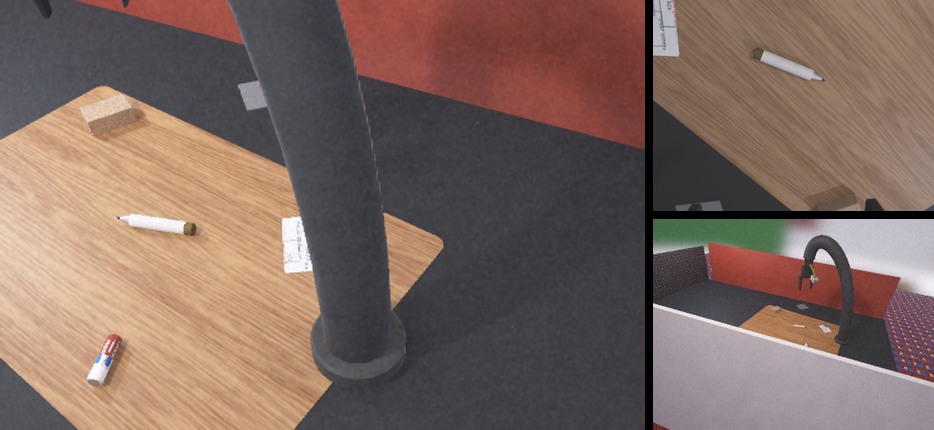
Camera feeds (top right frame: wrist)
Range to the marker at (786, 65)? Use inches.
~13.5 inches
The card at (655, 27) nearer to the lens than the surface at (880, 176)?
yes
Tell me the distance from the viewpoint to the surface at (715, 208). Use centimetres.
~44.2 centimetres
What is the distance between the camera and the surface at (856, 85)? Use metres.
~0.370 metres
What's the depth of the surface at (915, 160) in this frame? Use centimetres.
~41.6 centimetres
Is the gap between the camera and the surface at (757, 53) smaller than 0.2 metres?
no
